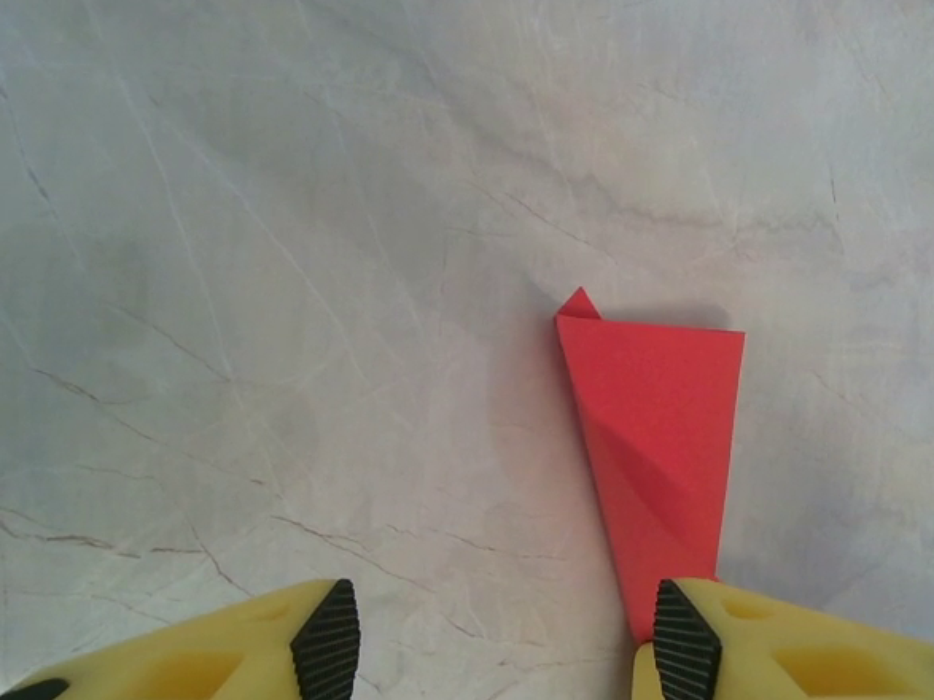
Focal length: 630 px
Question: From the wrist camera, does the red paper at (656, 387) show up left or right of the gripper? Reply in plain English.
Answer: To line up with the red paper at (656, 387), the gripper must shift right.

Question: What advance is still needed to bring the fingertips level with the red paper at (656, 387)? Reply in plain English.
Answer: Moving straight along its axis, the tool tip reaches the level of the red paper at (656, 387) after 10.5 cm.

